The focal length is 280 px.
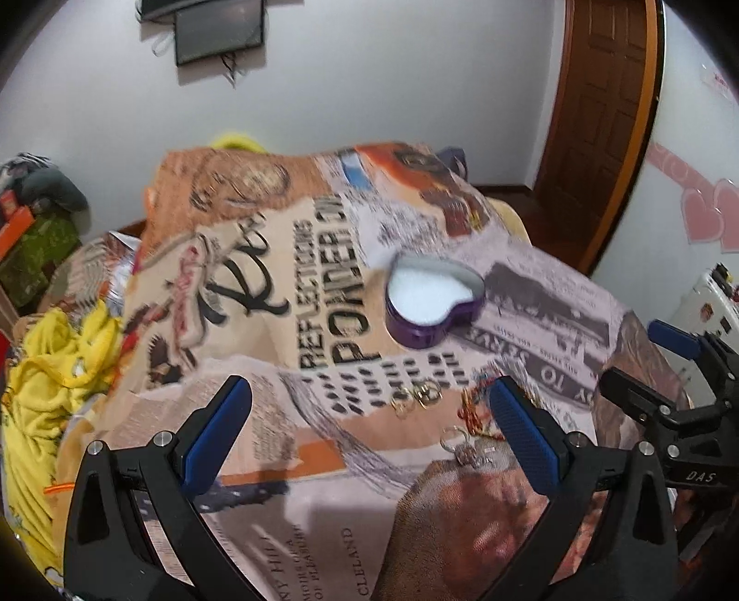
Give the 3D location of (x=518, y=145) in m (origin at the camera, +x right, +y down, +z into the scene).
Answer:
(1.098, -1.126, 1.663)

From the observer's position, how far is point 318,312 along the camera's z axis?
0.872 ft

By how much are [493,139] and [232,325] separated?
1.99 meters

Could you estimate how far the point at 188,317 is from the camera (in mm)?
232

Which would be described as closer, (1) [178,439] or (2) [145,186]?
(1) [178,439]

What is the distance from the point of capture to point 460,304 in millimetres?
244

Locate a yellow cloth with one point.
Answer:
[51, 370]

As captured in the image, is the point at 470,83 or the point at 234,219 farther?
the point at 470,83

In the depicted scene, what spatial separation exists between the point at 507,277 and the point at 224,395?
12.48 inches

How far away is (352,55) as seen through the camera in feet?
3.22

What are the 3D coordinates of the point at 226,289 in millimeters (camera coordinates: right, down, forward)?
(-145, -9, 262)

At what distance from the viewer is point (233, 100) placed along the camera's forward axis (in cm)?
95.2

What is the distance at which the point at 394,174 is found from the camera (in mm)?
641

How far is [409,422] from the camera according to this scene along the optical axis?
192 mm

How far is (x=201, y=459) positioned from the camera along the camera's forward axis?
64 millimetres

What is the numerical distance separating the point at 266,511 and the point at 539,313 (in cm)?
29.8

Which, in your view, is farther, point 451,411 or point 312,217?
point 312,217

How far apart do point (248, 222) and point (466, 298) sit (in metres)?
0.37
